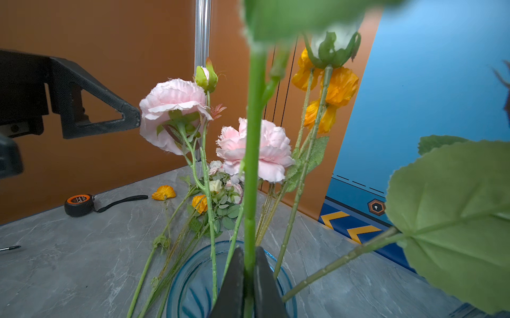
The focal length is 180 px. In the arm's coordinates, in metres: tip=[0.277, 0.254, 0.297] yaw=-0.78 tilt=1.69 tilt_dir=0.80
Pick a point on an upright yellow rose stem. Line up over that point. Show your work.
Upright yellow rose stem: at (252, 138)
Spot straight below the gripper: (246, 255)
Error right in the picture ≈ -0.006 m (measured in the arm's xy plane; from this camera angle, the point appears right of the landing spot)
Error up in the picture ≈ -0.013 m (measured in the arm's xy plane; from this camera angle, the point appears above the landing spot)
Picture right, in the arm's axes = (cos(yaw), sin(yaw)) = (cos(-0.78), sin(-0.78)) = (0.711, -0.703)
Picture up, in the arm's axes = (-sin(yaw), cos(yaw)) = (0.703, 0.711)
Move = error right × picture right + error up × picture up = -0.006 × (0.711, -0.703) + (-0.013) × (0.703, 0.711) = (-0.013, -0.005) m
Target = tip + move = (0.277, 0.254) + (-0.013, -0.005) = (0.264, 0.249) m
Distance to move = √((-0.013)² + (-0.005)²) = 0.014 m
Lined up before moving (within 0.02 m)? 0.014 < 0.02, so yes
